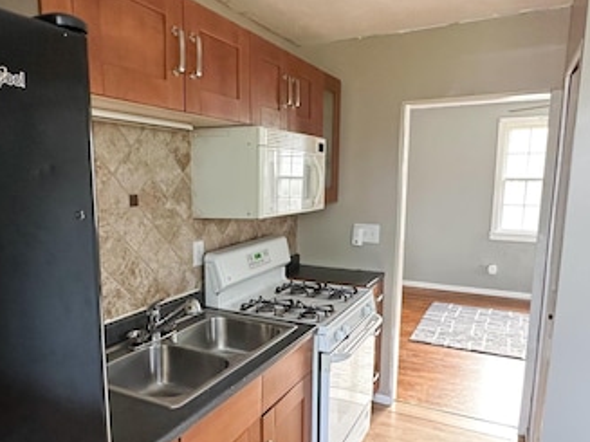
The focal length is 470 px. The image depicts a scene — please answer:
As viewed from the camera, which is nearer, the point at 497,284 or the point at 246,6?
the point at 246,6

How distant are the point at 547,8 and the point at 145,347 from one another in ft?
8.48

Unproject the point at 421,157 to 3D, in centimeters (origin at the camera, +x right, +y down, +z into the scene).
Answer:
(158, -78, 619)

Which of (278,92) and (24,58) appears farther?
(278,92)

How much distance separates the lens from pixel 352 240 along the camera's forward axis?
3.17 metres

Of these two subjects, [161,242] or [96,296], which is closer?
[96,296]

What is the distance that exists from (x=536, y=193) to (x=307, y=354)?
4.75 meters

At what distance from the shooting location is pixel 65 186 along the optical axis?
0.70 meters

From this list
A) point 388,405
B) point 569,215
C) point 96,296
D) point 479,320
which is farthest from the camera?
point 479,320

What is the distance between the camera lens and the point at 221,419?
1379mm

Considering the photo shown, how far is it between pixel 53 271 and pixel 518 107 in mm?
5806

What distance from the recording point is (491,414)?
3.06 metres

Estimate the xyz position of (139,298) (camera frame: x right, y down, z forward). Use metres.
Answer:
(-0.66, 0.33, 1.90)

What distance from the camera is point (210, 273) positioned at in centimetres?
225

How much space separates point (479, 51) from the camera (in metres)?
2.77

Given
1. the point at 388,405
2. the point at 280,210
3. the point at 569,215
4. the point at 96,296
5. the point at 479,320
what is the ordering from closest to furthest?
the point at 96,296, the point at 569,215, the point at 280,210, the point at 388,405, the point at 479,320

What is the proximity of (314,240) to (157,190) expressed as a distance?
1.49 m

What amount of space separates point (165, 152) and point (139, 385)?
3.27 feet

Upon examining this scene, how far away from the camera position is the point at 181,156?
216 cm

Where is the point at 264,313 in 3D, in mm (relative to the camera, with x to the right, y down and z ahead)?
(-158, 449, 2211)

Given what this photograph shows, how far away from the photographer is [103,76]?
129cm

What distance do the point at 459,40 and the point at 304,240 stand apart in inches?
60.4

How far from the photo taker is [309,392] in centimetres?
204
